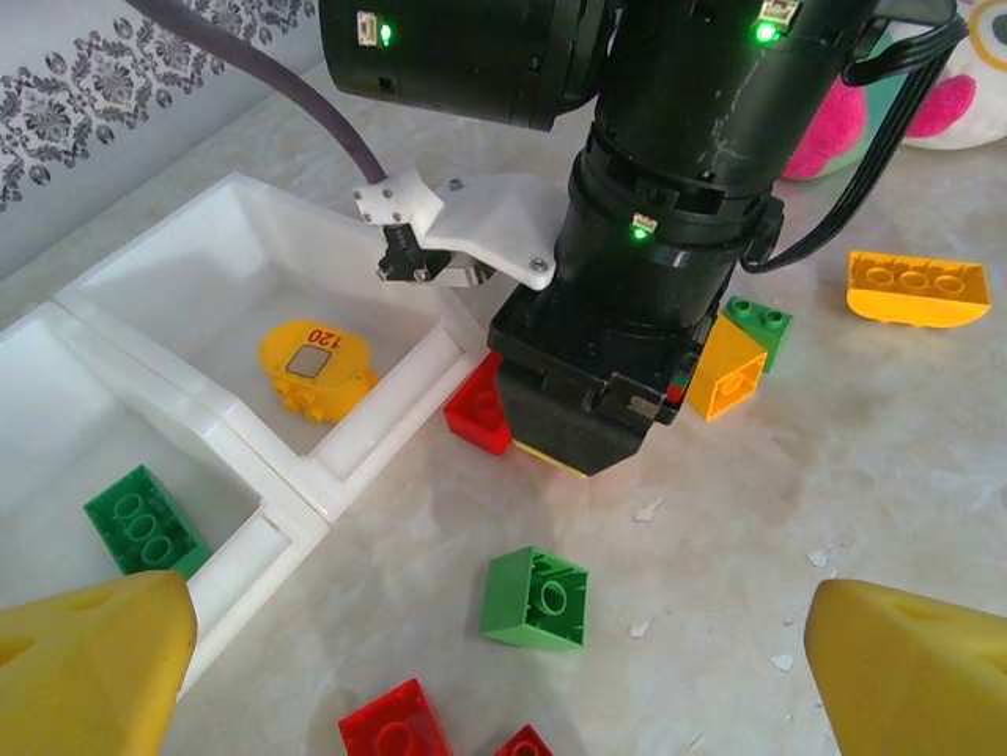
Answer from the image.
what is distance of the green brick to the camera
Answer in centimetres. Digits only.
28.5
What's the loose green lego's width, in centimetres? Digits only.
4.2
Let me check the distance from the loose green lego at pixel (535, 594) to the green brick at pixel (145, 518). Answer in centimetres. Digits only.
18.4
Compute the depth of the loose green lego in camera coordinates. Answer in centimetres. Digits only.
24.3
